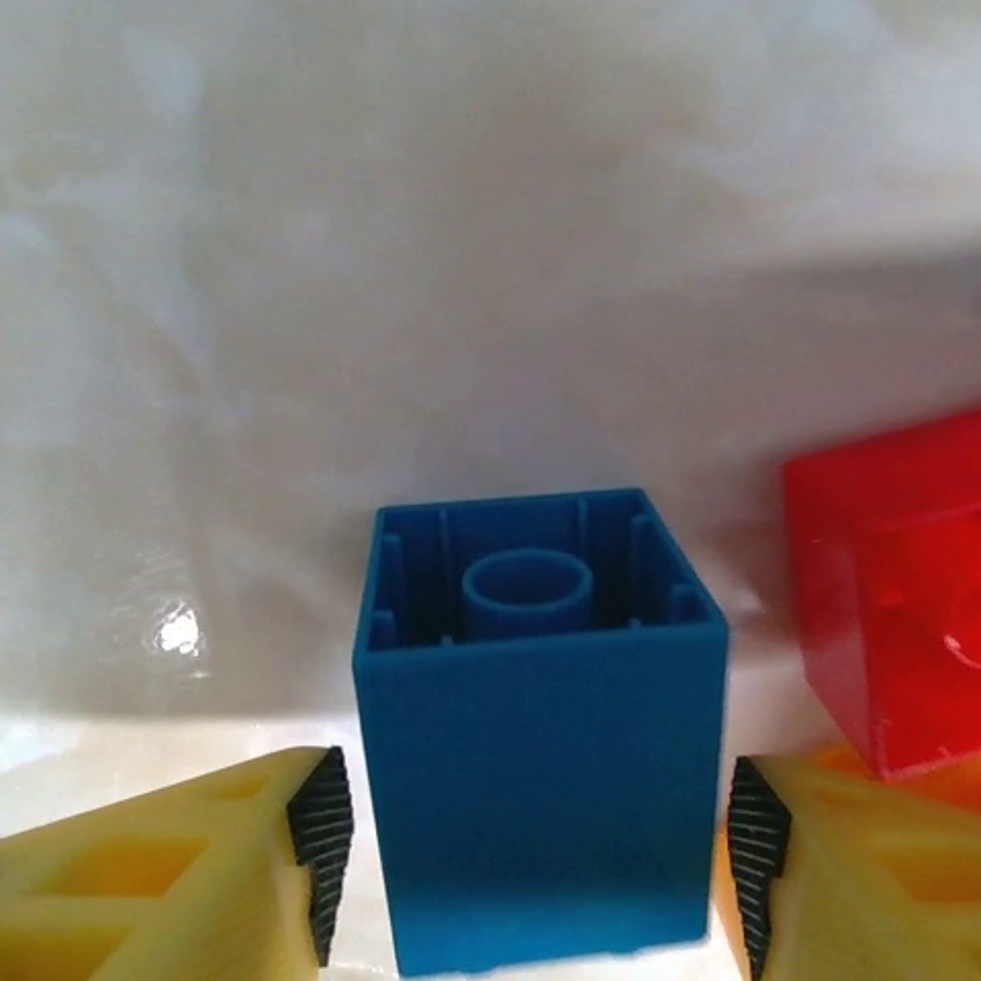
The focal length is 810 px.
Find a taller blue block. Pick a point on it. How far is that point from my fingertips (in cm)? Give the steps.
Where the fingertips would meet: at (541, 790), depth ≈ 9.4 cm
Taller blue block: at (540, 652), depth ≈ 7.1 cm
Ahead = object depth - fingertip depth = 7.1 - 9.4 = -2.3 cm
Right of the fingertips ≈ 0.0 cm
Down from the fingertips ≈ -2.0 cm
Straight-line distance = √(ahead² + right² + down²) = √((-2.3)² + 0.0² + (-2.0)²) = 3.0 cm
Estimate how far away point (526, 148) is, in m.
0.081
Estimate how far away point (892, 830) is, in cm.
7.1
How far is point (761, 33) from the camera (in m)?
0.080
